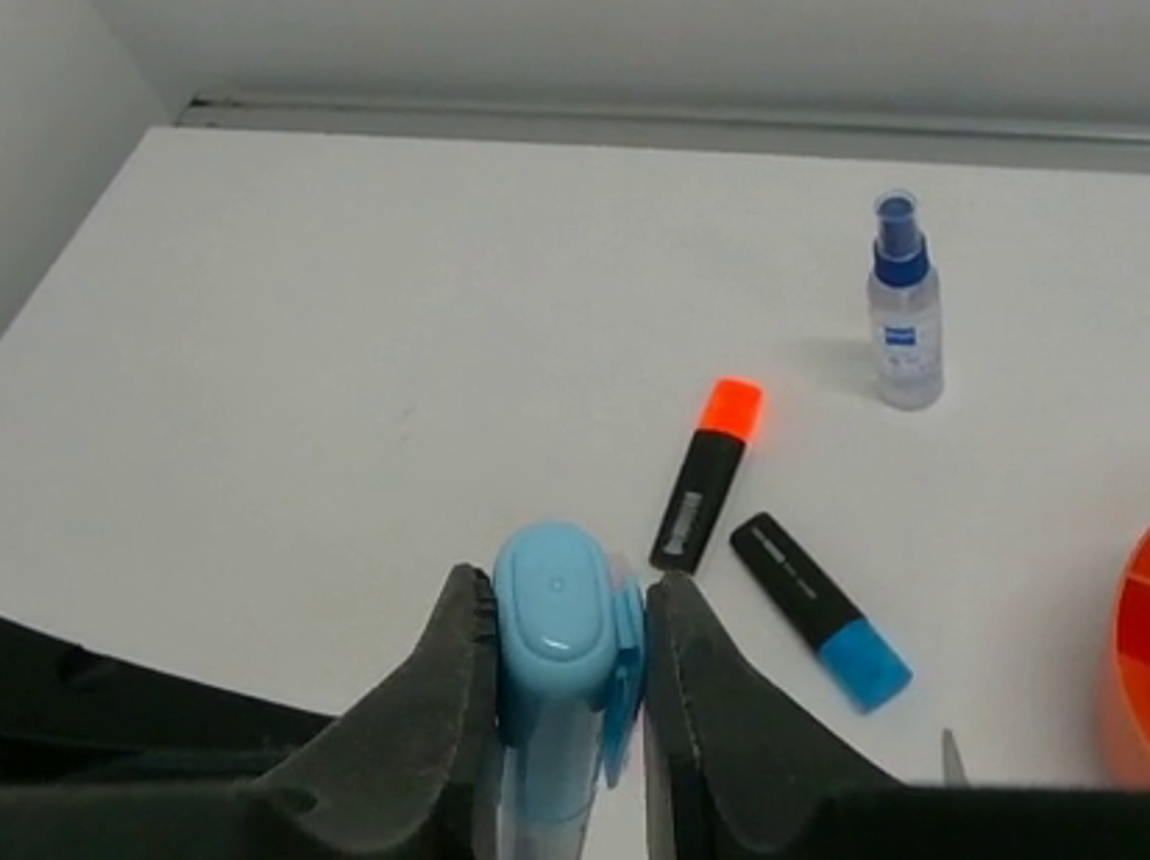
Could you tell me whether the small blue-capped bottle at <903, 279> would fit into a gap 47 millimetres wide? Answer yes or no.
Yes

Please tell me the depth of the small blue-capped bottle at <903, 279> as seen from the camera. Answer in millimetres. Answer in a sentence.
The range from the camera to the small blue-capped bottle at <903, 279> is 465 millimetres.

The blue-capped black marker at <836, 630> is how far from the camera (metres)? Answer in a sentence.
The blue-capped black marker at <836, 630> appears at a camera distance of 0.472 metres.

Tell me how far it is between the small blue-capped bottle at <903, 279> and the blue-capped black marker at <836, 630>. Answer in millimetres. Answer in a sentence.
The straight-line distance between the small blue-capped bottle at <903, 279> and the blue-capped black marker at <836, 630> is 153 millimetres.

